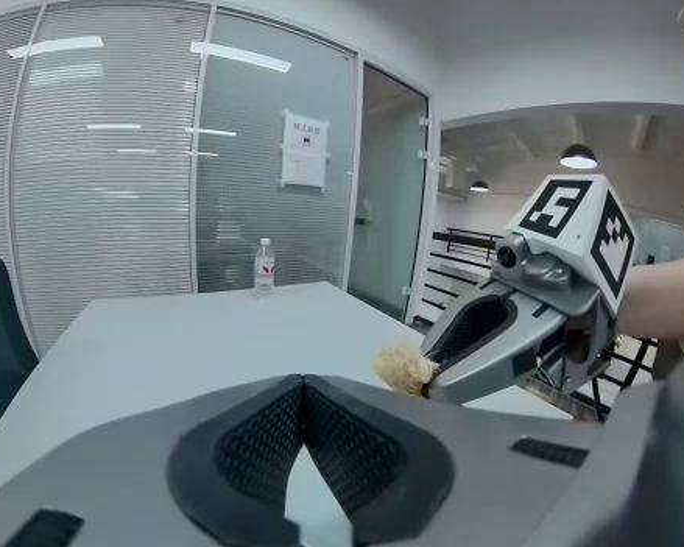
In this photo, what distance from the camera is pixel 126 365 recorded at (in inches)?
13.31

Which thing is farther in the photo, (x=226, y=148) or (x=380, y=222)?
(x=380, y=222)

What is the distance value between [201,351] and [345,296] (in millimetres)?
533

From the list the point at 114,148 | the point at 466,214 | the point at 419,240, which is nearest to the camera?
the point at 114,148

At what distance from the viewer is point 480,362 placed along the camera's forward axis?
5.45 inches

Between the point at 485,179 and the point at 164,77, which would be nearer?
the point at 164,77

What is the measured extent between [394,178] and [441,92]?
1.06 meters

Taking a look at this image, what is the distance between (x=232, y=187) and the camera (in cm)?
113.6

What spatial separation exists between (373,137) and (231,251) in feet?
6.08

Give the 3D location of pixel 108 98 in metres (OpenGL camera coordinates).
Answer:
(-1.082, 0.847, -0.603)

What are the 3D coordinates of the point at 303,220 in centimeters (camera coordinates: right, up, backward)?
(-24.4, 34.0, -145.1)

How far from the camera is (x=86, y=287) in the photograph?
760 millimetres

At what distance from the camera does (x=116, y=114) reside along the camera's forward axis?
65.6 centimetres

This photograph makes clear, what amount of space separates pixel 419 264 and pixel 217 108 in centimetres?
203.1

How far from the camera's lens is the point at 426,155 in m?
2.01

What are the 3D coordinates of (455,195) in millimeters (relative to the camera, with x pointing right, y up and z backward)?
(1356, 894, -2607)

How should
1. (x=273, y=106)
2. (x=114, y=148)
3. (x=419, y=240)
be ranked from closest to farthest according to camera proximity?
1. (x=114, y=148)
2. (x=273, y=106)
3. (x=419, y=240)

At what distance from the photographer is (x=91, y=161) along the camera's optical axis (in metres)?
0.65

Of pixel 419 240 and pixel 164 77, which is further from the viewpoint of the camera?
pixel 419 240

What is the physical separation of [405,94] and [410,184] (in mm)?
852

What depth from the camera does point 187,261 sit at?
1079 mm

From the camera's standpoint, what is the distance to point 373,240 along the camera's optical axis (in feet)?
8.02

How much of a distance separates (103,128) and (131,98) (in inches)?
8.05
